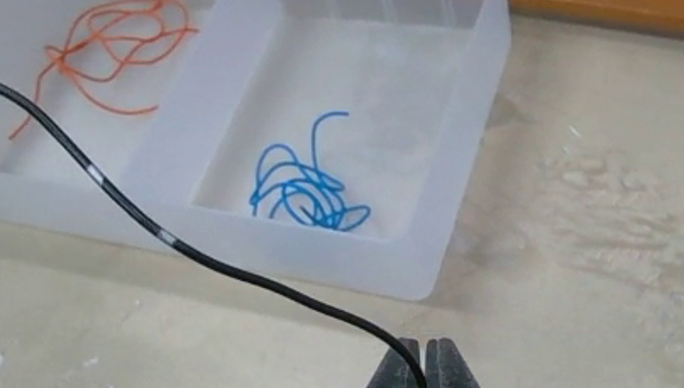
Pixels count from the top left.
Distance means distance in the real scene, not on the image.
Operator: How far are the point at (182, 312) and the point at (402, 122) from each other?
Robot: 15 centimetres
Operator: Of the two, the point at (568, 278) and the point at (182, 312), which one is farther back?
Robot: The point at (182, 312)
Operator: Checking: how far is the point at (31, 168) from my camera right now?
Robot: 46 centimetres
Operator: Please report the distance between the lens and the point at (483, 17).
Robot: 35 centimetres
